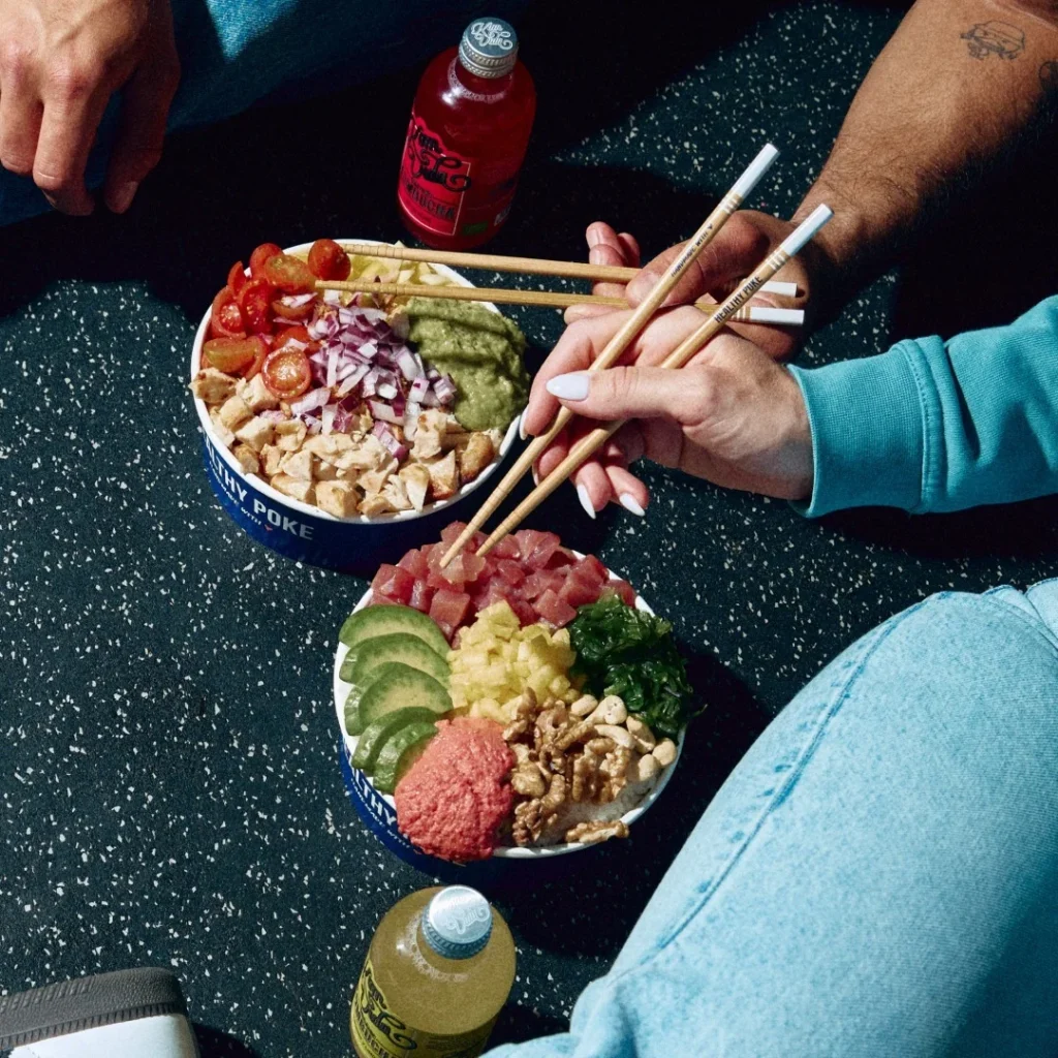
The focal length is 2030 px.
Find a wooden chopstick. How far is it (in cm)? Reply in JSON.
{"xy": [532, 297], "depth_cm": 90.6}
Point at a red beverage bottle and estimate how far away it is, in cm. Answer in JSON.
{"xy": [467, 138], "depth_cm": 95.4}
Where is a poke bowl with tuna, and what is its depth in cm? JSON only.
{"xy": [504, 704], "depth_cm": 85.7}
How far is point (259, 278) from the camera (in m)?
0.935
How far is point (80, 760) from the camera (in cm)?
90.6
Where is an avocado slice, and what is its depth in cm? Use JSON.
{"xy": [391, 625], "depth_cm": 87.6}
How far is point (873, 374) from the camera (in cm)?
84.0
